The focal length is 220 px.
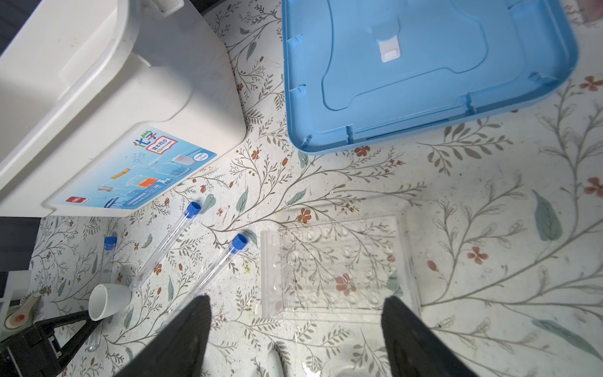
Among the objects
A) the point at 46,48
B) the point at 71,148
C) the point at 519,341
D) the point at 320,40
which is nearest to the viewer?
the point at 519,341

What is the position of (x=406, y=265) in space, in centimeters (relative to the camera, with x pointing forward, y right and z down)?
(19.8, 9.0, 6.2)

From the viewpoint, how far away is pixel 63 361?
28.9 cm

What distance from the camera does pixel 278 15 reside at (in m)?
0.331

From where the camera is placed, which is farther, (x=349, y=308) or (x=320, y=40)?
(x=320, y=40)

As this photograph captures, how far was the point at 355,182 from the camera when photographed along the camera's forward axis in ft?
0.764

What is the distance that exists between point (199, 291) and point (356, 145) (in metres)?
0.251

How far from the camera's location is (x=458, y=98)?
0.202 meters

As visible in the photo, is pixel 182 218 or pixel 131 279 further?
pixel 131 279

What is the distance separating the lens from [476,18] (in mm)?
209

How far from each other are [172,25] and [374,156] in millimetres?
227

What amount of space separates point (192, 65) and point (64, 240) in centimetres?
50.8

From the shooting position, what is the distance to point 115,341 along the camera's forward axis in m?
0.335

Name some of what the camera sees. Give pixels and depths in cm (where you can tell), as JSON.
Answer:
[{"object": "blue lid", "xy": [421, 55], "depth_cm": 22.4}, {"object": "clear tube rack", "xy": [334, 263]}, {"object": "white storage box", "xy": [92, 107], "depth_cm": 17.5}]

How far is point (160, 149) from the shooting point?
0.251 m

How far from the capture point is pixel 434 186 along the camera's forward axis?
202 millimetres

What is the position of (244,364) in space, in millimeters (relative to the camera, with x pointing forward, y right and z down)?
(244, -61, 176)

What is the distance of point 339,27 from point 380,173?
0.598ft
